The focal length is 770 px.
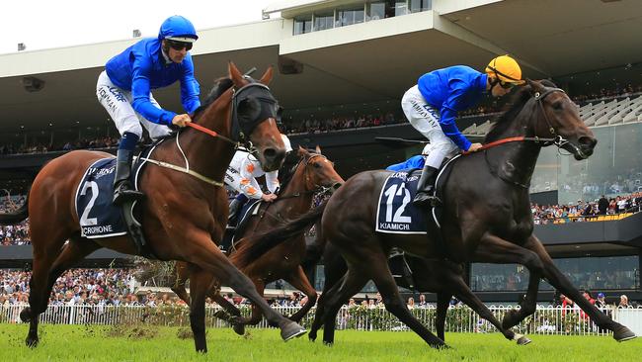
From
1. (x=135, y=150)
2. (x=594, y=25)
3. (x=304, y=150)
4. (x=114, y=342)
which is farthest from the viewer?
(x=594, y=25)

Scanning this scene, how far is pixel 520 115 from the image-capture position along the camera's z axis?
682 cm

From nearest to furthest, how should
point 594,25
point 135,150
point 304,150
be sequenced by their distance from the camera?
point 135,150 → point 304,150 → point 594,25

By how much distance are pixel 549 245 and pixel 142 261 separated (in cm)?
1642

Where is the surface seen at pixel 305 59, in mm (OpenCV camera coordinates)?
(-606, -4791, 30375)

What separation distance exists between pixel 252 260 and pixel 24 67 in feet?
99.8

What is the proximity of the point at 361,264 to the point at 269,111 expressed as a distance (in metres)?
2.78

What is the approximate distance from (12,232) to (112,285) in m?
11.6

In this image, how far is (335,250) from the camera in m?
9.05

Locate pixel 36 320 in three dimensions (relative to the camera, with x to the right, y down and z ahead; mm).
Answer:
(-2524, 1238, 6793)

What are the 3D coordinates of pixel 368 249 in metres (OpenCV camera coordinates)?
(0.47, 0.67, 7.48)

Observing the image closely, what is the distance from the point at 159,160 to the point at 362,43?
74.8 feet

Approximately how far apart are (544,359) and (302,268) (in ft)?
17.0

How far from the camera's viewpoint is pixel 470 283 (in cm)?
2845

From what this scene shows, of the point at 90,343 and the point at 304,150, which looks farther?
the point at 304,150

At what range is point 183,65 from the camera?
6.36 metres

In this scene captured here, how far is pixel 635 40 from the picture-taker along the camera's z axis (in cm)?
2827

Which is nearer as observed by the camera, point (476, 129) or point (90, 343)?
point (90, 343)

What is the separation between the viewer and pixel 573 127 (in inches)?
250

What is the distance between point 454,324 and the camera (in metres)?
16.9

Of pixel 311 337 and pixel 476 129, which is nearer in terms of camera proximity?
pixel 311 337

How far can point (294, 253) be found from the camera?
9016 mm

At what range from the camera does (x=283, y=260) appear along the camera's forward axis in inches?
352
